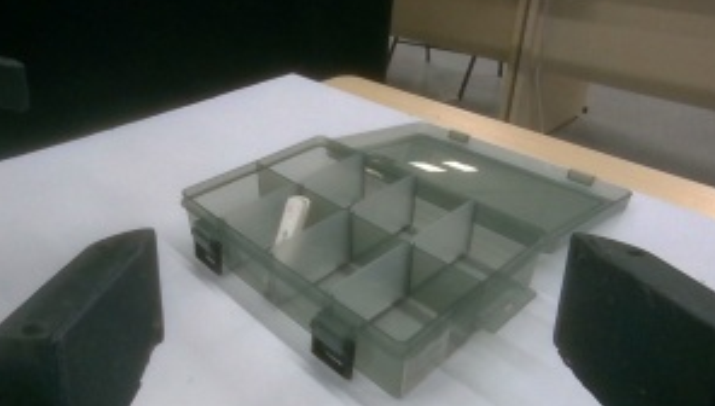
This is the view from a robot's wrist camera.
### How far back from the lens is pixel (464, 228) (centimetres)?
33.9

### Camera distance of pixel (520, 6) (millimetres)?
1693

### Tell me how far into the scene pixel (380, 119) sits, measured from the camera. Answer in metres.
0.560

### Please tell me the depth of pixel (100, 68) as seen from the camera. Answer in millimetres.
842

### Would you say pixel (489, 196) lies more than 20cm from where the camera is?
Yes

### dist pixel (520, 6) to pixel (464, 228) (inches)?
61.1

